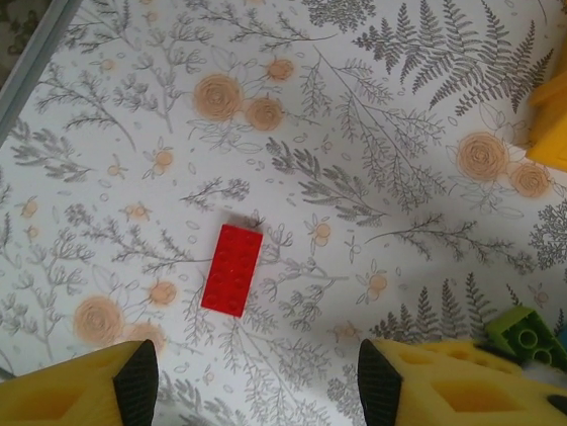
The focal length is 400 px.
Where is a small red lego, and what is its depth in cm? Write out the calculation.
Position in the image: (239, 244)
Edge pixels: (220, 312), (242, 229)
Apparent span = sqrt((242 - 220)**2 + (312 - 229)**2) = 86 px
Actual span ~ 6.3 cm
Distance from the camera = focal length * actual span / apparent span = 400 * 6.3 / 86 = 29.3 cm
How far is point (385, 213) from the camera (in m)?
0.31
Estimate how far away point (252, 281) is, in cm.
30.8
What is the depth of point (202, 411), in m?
0.30
